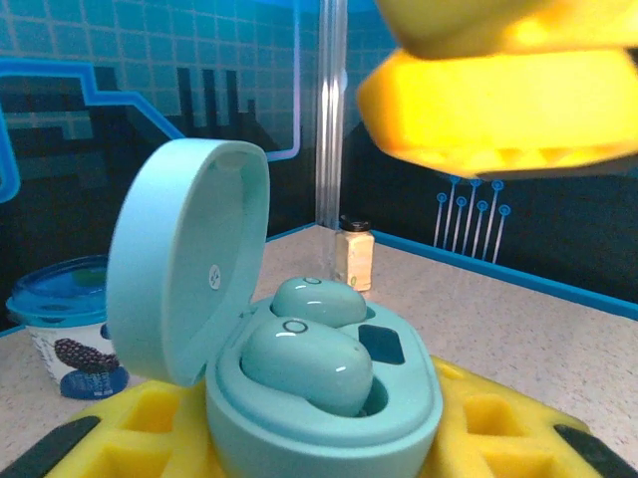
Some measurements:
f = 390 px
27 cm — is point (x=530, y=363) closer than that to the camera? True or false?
False
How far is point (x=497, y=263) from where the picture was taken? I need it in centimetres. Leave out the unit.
66.7
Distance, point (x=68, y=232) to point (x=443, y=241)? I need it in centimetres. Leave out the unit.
60.2
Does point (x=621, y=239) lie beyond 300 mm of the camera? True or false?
True
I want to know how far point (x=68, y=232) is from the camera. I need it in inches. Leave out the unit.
19.7
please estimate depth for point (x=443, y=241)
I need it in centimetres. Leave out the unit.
72.5
